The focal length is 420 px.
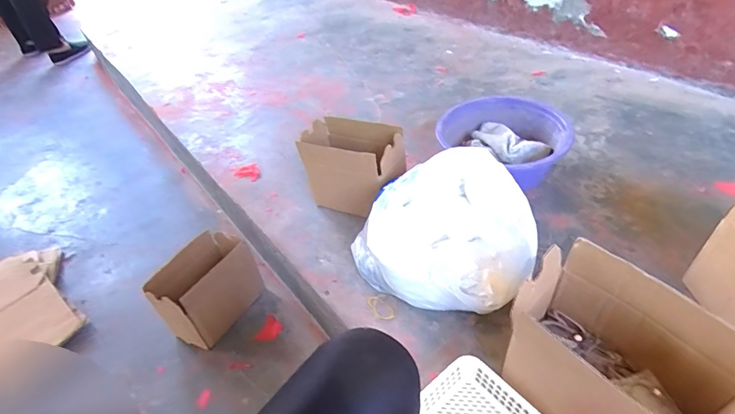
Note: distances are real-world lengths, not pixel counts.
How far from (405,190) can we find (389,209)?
0.053 metres

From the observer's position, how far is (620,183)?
36.71 inches

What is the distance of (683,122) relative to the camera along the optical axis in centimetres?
106.5

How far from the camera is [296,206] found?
1.000m

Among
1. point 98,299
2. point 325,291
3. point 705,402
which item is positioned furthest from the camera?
point 98,299

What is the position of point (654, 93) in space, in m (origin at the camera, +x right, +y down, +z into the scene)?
(0.819, -0.325, 1.188)

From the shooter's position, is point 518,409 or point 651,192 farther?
point 651,192

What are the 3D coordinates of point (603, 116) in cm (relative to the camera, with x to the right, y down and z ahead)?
(64.2, -24.6, 112.9)

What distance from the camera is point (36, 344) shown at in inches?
40.93

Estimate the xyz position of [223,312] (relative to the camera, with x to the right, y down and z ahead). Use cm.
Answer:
(-33.2, 24.3, 95.7)

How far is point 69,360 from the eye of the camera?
1.023m

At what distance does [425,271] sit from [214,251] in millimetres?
515

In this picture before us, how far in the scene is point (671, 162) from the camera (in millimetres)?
960

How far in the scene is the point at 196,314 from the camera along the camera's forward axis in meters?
0.899

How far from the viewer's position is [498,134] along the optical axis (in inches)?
38.33

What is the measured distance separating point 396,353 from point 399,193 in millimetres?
408

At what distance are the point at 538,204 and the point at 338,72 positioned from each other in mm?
877

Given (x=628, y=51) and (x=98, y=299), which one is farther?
(x=628, y=51)

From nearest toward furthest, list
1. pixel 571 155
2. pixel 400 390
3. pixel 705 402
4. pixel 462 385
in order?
pixel 400 390 < pixel 705 402 < pixel 462 385 < pixel 571 155

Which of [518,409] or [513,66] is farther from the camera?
[513,66]

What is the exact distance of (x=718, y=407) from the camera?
0.492 meters

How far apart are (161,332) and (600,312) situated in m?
0.959

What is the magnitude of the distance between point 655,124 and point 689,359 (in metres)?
0.781
